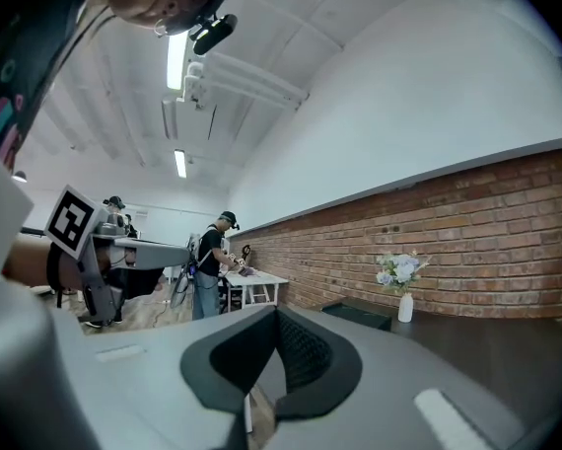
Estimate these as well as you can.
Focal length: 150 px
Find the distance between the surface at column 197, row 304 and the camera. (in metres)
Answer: It's roughly 1.251 m from the lens.
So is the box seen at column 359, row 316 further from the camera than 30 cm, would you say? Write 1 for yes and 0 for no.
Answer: 1
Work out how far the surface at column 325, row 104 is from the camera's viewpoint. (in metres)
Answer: Somewhere near 1.119 m.
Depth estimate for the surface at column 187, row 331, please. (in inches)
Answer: I'd say 2.2 in.
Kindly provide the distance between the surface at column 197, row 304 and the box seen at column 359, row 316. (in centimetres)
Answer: Estimated: 145.2 cm.
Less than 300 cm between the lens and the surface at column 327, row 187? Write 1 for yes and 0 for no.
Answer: 1
